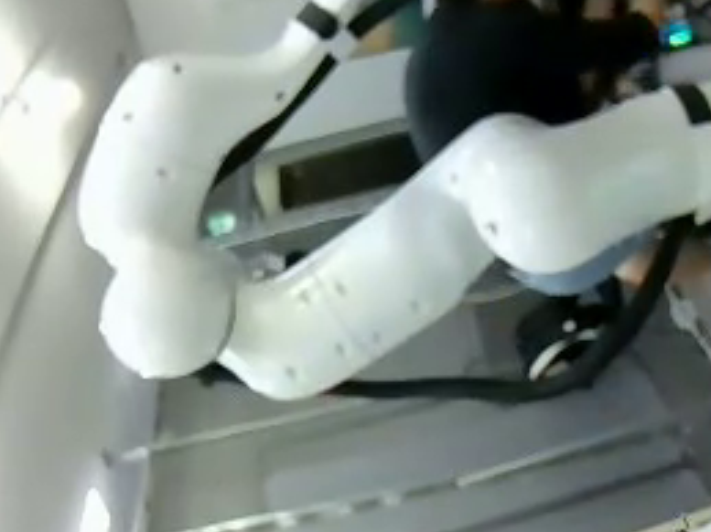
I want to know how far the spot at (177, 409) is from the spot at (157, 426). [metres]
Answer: around 0.13 m
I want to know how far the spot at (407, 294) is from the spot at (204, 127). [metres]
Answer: around 0.23 m
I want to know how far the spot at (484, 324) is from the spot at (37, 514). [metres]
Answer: around 2.17 m
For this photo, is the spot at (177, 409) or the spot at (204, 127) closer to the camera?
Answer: the spot at (204, 127)
